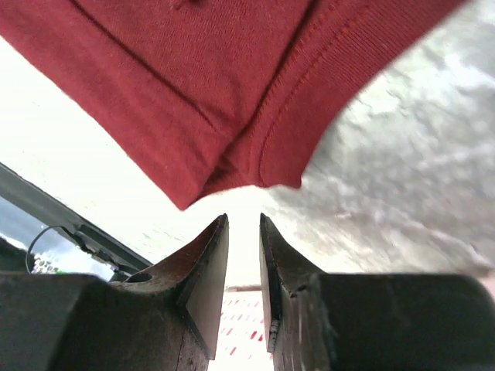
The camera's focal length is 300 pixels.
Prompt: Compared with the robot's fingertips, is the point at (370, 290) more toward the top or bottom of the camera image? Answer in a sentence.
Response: The point at (370, 290) is nearer the bottom of the camera image than the robot's fingertips.

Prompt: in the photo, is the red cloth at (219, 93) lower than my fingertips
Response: No.

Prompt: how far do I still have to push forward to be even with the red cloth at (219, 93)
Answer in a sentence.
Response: The remaining forward travel before the fingers are even with the red cloth at (219, 93) is 16 mm.

